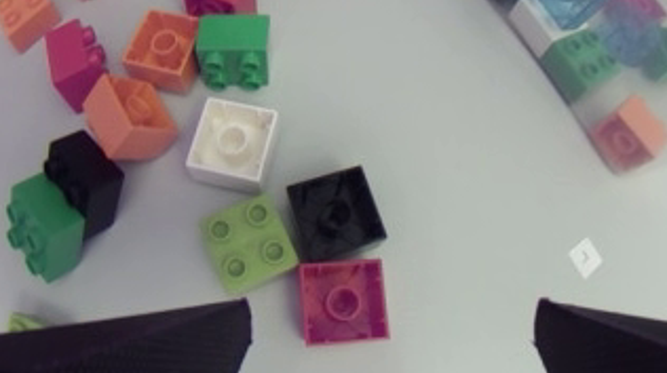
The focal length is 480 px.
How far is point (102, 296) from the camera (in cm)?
17.5
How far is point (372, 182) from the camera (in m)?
0.217
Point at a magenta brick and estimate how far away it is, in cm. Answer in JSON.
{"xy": [340, 298], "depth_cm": 18.5}
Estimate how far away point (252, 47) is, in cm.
19.0
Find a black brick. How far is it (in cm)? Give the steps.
Position in the image: (328, 211)
Edges: (320, 175), (344, 256)
Apparent size = √((344 − 320)² + (256 − 175)²) = 84 px
Actual size ≈ 3.4 cm
Depth = focal length × actual size / apparent size = 480 × 3.4 / 84 = 19.4 cm
